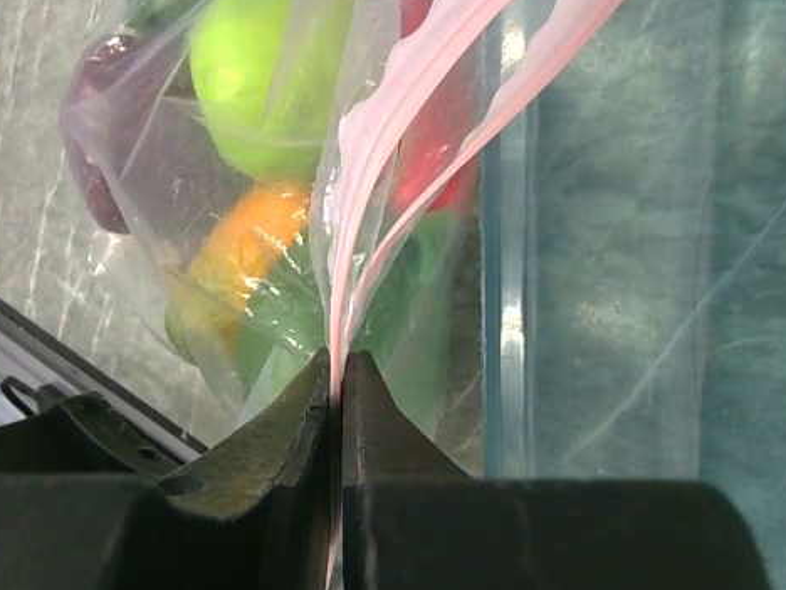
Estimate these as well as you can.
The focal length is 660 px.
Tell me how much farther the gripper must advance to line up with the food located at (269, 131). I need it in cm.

10.8 cm

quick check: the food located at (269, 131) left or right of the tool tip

left

